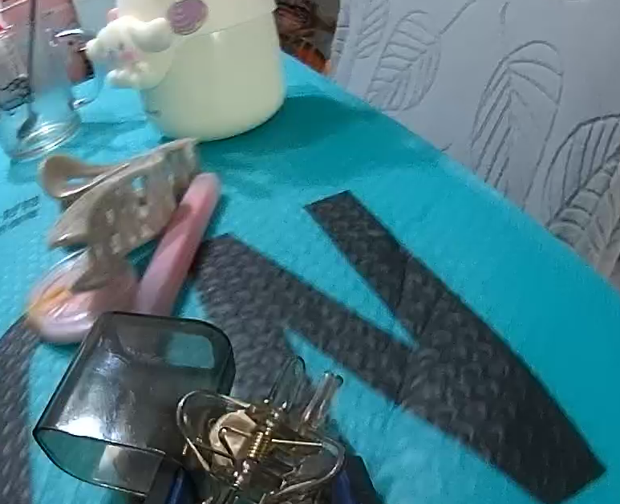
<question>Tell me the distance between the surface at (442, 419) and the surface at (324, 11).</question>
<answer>246.5 cm</answer>
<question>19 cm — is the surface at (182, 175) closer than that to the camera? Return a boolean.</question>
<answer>false</answer>
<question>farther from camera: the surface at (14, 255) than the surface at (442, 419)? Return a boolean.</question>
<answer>true</answer>
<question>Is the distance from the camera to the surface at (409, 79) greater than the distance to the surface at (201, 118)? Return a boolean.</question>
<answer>true</answer>
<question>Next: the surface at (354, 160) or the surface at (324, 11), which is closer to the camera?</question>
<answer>the surface at (354, 160)</answer>
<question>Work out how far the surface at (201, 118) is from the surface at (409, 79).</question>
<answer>22.0 cm</answer>
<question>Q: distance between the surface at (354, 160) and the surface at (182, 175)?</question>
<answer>9.1 cm</answer>
